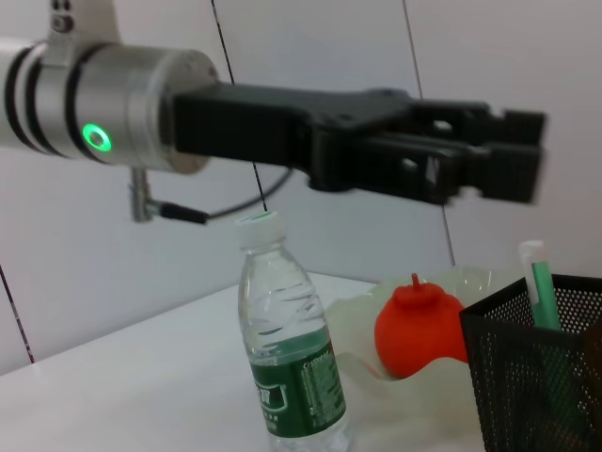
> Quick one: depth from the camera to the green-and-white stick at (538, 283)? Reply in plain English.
33.4 cm.
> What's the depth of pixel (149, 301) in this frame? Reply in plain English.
87.7 cm or so.
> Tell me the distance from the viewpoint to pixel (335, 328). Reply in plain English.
Estimated at 51.9 cm.
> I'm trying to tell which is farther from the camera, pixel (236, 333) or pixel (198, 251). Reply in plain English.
Pixel (198, 251) is further away.
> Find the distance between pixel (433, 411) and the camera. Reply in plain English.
About 41.0 cm.
